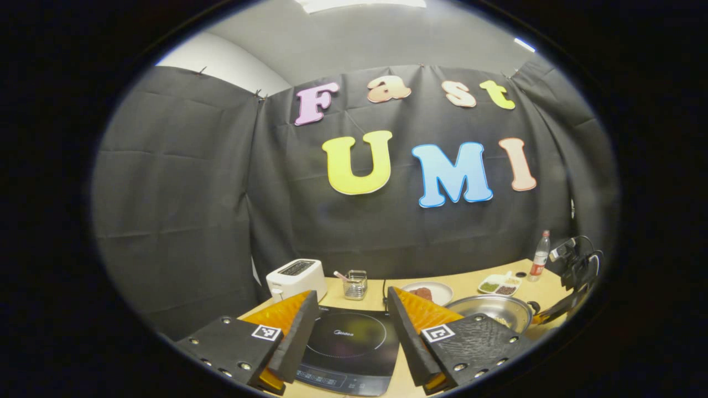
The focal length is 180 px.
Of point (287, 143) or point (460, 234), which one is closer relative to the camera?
point (460, 234)

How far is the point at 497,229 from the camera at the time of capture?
0.667 metres

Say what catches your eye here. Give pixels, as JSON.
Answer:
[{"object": "pot", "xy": [492, 306]}, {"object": "cooktop", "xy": [348, 345]}]

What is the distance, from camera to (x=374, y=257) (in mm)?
821

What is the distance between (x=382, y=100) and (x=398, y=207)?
0.704 m

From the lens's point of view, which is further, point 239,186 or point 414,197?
point 239,186

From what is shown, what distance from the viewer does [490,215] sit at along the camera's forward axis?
2.232 feet

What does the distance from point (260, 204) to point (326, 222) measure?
44.6 cm

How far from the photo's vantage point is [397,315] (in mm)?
102

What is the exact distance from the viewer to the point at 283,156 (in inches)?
38.11

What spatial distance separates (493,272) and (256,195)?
1.397m

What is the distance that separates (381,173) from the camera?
80.7 centimetres

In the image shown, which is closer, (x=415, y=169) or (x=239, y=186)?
(x=415, y=169)

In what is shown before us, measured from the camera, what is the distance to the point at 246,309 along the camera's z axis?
0.713 metres

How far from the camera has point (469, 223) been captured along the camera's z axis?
712 mm

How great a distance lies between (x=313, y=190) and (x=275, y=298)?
0.612m

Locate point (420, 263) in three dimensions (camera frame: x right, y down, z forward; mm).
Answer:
(321, 338, 769)

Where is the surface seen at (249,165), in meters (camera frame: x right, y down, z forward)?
(-0.704, -0.289, 1.021)
